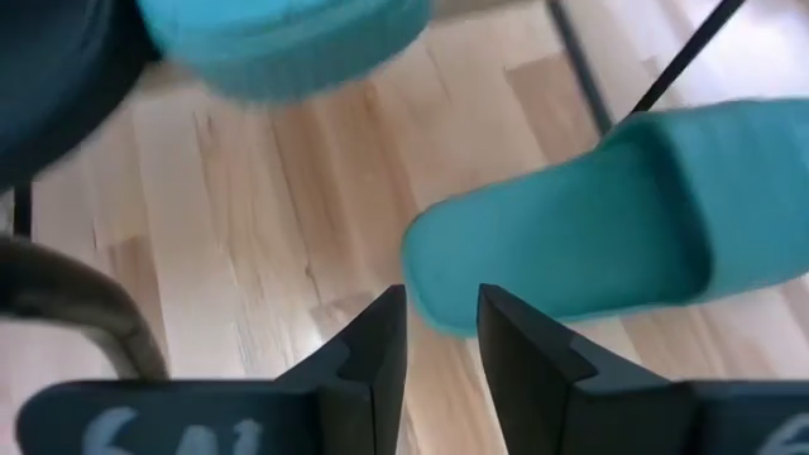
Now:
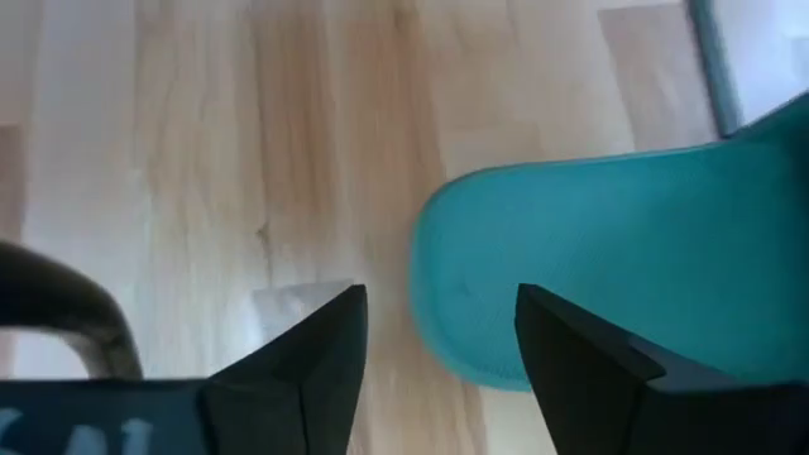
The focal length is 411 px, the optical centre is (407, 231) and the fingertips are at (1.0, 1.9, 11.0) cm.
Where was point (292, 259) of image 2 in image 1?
[330, 284]
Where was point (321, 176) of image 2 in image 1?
[338, 225]
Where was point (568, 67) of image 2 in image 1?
[490, 117]
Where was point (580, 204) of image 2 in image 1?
[503, 213]
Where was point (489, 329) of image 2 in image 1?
[459, 301]
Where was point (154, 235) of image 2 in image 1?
[241, 288]
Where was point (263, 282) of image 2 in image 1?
[315, 302]
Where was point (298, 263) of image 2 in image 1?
[335, 285]
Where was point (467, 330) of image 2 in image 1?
[445, 305]
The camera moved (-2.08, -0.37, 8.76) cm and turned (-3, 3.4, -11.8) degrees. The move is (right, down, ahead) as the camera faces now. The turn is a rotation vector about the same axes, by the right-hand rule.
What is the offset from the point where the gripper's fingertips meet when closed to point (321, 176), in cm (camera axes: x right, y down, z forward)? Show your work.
Match in image 1: (338, 225)
Lens distortion: small, but there's too little parallax to triangulate reliably
Depth ~ 18.2 cm
Right of the camera = (x - centre x) * depth / focal length = (321 - 407) * 18.2 / 411 = -3.8 cm
Down from the camera = (y - centre y) * depth / focal length = (176 - 231) * 18.2 / 411 = -2.4 cm
Offset = (right, down, depth) - fingertips = (-3.8, -2.4, 18.2) - (1.0, 1.9, 11.0) = (-4.8, -4.3, 7.2) cm
Between the fingers? no
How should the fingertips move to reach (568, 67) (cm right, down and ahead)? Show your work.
Match in image 1: (490, 117)
Lens distortion: small
Without the rotation = (490, 117) rotated by (3, -3.4, 11.8) degrees = (490, 112)
Disparity in x = 490 - 568 = -78 px
Pixels from centre = 490 - 407 = 83 px
Depth = (focal length * move right - pixels from centre * move ahead) / disparity = (411 * (-2.08) - 83 * 8.76) / (-78) = (-854.88 - 727.08) / (-78) = -1581.96 / (-78) = 20.3 cm
Right of the camera = (x - centre x) * depth / focal length = (568 - 407) * 20.3 / 411 = 8.0 cm
Down from the camera = (y - centre y) * depth / focal length = (67 - 231) * 20.3 / 411 = -8.1 cm
Offset = (right, down, depth) - fingertips = (8.0, -8.1, 20.3) - (1.0, 1.9, 11.0) = (7.0, -10.0, 9.3) cm
Between the fingers? no
